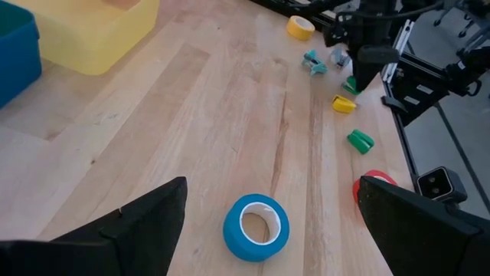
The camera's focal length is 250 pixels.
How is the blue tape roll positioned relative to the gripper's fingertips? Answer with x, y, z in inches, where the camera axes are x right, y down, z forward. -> (-0.2, 3.1, 4.3)
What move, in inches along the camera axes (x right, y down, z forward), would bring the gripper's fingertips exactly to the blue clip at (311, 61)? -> (4.7, -6.9, 15.0)
